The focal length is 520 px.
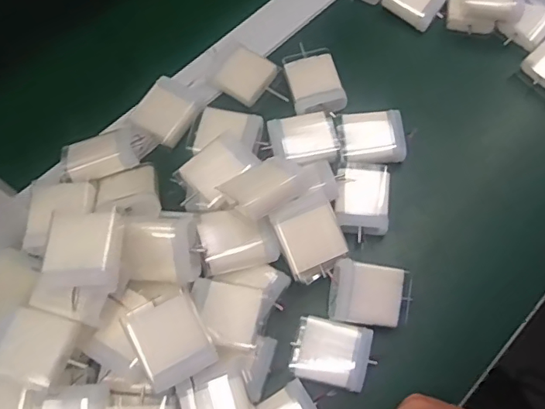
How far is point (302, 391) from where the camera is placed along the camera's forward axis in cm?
33.7

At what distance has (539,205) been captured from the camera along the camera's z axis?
440mm

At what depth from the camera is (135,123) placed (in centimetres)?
41.9

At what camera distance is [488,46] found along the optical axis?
43.7cm

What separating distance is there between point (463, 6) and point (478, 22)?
21mm

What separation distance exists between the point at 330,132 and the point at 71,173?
19.2 centimetres

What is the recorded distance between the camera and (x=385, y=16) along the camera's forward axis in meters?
0.455

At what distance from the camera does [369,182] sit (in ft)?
1.255

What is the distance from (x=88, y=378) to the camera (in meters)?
0.350

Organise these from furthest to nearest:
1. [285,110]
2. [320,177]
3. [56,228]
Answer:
[285,110], [320,177], [56,228]

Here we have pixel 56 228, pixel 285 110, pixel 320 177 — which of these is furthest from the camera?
pixel 285 110

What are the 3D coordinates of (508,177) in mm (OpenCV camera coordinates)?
(218, -25, 454)

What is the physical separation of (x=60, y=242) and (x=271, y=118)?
180 millimetres

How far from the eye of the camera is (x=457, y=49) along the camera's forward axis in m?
0.449

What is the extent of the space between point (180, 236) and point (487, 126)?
0.973ft

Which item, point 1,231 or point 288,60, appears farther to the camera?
point 288,60

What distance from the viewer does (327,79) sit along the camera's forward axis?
42.0 centimetres

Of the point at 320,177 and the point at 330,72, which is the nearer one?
the point at 320,177

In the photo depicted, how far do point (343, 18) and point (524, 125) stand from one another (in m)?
0.189

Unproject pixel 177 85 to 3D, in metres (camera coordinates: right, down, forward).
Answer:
(-0.073, -0.095, 0.422)

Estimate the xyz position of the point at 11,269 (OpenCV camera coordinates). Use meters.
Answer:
(-0.166, 0.042, 0.356)

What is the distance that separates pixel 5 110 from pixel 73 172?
544 mm
